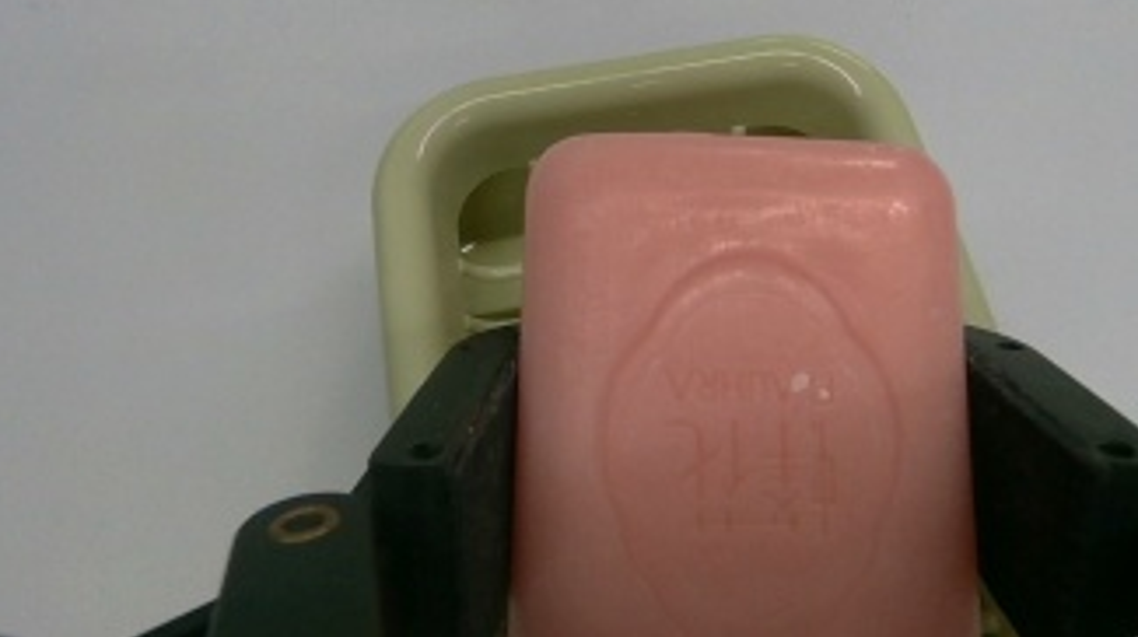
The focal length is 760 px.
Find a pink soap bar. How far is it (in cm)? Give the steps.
Pixel: (747, 551)
Edge pixels: (519, 446), (964, 446)
Span in the image = 964 - 519 = 445 px
Actual span: about 4.8 cm
Distance = focal length * actual span / span in the image = 760 * 4.8 / 445 = 8.2 cm
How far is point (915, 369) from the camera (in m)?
0.08
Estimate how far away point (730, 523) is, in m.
0.08
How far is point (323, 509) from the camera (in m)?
0.07
